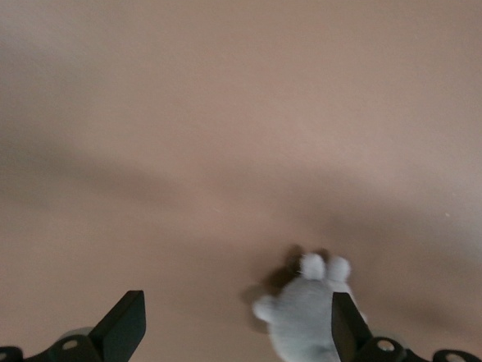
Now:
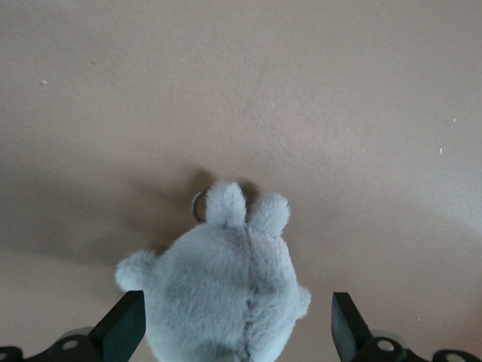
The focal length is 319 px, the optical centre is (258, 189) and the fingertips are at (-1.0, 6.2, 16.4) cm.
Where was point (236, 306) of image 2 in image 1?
[326, 325]
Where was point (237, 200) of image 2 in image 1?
[319, 264]
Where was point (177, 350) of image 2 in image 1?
[295, 350]
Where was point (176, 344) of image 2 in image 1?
[294, 347]
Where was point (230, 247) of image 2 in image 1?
[318, 291]
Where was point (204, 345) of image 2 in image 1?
[311, 347]
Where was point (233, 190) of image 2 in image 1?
[315, 258]
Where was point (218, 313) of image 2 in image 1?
[316, 329]
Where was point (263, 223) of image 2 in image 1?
[334, 275]
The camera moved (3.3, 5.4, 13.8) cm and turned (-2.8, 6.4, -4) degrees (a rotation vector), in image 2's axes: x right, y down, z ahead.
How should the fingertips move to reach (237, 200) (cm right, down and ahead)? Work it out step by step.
In image 1: (319, 264)
Lens distortion: small
Corrected for the turn = (319, 264) rotated by (2.8, -6.4, 4) degrees = (278, 250)
Shift in y = 250 − 200 = 50 px
Pixels from centre = 250 − 189 = 61 px
Depth = (focal length × move down − pixels from centre × move ahead) ÷ shift = (319 × 5.4 − 61 × 13.8) ÷ 50 = (1722.6 − 841.8) ÷ 50 = 880.8 ÷ 50 = 17.6 cm
Right of the camera = (x − centre x) × depth ÷ focal length = (237 − 258) × 17.6 ÷ 319 = -1.2 cm
Down from the camera = (y − centre y) × depth ÷ focal length = (200 − 189) × 17.6 ÷ 319 = 0.6 cm
From the fingertips = (right, down, depth) − fingertips = (-1.2, 0.6, 17.6) − (-1.0, 6.2, 16.4) = (-0.2, -5.6, 1.2) cm
Between the fingers? no
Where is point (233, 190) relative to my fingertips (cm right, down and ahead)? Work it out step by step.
In image 1: (315, 258)
Lens distortion: small
Corrected for the turn = (315, 258) rotated by (2.8, -6.4, 4) degrees = (274, 244)
Shift in y = 244 − 190 = 54 px
Pixels from centre = 244 − 189 = 55 px
Depth = (focal length × move down − pixels from centre × move ahead) ÷ shift = (319 × 5.4 − 55 × 13.8) ÷ 54 = (1722.6 − 759) ÷ 54 = 963.6 ÷ 54 = 17.8 cm
Right of the camera = (x − centre x) × depth ÷ focal length = (233 − 258) × 17.8 ÷ 319 = -1.4 cm
Down from the camera = (y − centre y) × depth ÷ focal length = (190 − 189) × 17.8 ÷ 319 = 0.1 cm
From the fingertips = (right, down, depth) − fingertips = (-1.4, 0.1, 17.8) − (-1.0, 6.2, 16.4) = (-0.4, -6.1, 1.4) cm
Between the fingers? no
